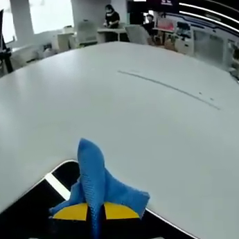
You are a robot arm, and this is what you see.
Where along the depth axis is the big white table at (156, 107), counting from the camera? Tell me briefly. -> 26.8 cm, roughly.
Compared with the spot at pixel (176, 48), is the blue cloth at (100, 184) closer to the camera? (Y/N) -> Y.
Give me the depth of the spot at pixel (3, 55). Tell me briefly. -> 56.4 cm from the camera.
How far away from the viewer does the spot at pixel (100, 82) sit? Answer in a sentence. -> The spot at pixel (100, 82) sits about 35.1 cm away.
